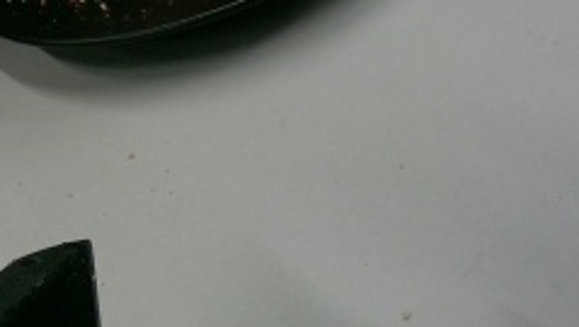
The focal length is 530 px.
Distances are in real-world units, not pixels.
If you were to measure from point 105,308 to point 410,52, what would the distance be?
12.8 centimetres

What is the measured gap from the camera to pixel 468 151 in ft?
0.492

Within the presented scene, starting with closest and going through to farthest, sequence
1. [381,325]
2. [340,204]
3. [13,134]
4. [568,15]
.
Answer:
[381,325], [340,204], [568,15], [13,134]

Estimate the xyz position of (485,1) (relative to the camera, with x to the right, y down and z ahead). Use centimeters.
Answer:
(7.1, -5.8, 19.3)

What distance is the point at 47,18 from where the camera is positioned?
0.723 ft

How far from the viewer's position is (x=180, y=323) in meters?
0.133

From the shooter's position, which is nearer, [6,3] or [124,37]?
[124,37]

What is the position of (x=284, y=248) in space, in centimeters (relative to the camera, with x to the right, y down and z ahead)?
(-0.1, 2.3, 14.2)

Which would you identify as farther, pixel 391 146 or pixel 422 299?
pixel 391 146

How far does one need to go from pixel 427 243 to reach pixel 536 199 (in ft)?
0.101

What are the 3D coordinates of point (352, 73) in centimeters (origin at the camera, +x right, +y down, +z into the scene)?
(2.2, -3.0, 18.3)

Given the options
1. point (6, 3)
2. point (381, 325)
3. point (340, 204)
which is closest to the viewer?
point (381, 325)

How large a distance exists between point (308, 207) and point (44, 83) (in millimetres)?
135

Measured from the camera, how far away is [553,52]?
0.169 m

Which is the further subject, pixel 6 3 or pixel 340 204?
pixel 6 3

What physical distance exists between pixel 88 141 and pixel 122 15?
55mm

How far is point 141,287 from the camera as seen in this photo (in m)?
0.143

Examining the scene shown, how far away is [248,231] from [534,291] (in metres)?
0.075

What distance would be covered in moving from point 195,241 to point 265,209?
0.072 feet

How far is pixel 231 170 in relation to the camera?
0.165m

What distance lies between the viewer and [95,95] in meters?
0.207

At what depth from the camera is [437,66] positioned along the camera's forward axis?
0.578 feet

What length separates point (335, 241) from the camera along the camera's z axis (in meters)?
0.140
